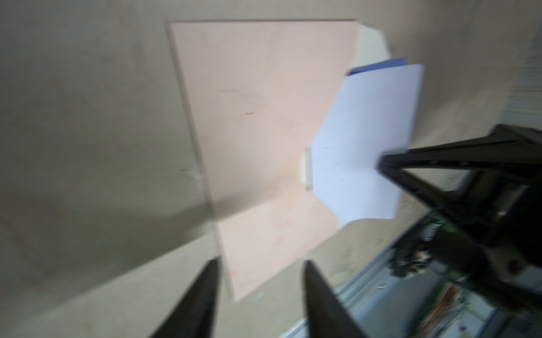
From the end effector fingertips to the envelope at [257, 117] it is 3 inches.
